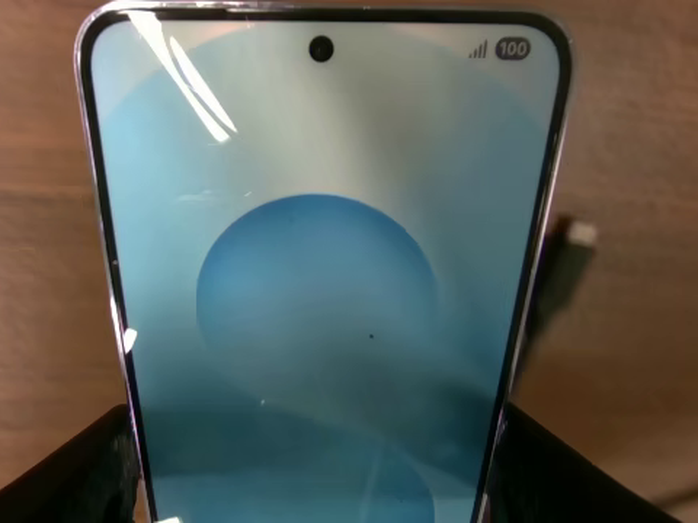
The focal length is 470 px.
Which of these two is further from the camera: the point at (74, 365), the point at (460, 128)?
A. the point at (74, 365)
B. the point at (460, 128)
A
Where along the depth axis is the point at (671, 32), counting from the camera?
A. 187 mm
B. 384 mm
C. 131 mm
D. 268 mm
C
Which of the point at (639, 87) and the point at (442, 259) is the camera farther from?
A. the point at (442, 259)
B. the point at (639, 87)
B
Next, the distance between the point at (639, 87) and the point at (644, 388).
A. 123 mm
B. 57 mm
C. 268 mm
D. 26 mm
A
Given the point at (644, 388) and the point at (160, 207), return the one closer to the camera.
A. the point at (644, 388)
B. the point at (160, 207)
B
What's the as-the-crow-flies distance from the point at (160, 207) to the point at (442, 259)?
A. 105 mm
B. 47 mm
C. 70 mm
B
